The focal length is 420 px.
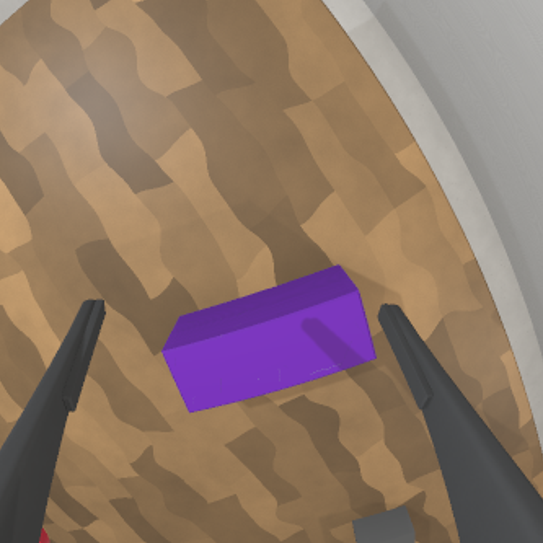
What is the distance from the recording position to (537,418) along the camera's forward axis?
3.758ft

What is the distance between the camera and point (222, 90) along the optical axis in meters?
0.252

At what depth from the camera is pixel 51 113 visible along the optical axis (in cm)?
24.9

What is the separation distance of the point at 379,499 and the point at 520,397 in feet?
0.517

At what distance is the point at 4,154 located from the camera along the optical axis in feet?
0.837

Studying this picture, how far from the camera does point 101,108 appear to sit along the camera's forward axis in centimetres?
25.1

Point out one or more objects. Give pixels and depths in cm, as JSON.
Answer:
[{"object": "block", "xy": [269, 339], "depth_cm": 23.3}]

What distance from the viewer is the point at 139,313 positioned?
0.290 m

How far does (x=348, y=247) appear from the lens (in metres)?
0.283

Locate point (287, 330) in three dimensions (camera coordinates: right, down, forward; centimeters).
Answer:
(0.9, 3.3, 23.1)

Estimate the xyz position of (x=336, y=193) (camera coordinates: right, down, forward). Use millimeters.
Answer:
(44, -51, 273)

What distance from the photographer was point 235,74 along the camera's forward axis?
0.249 m

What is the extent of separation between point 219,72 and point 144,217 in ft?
0.365
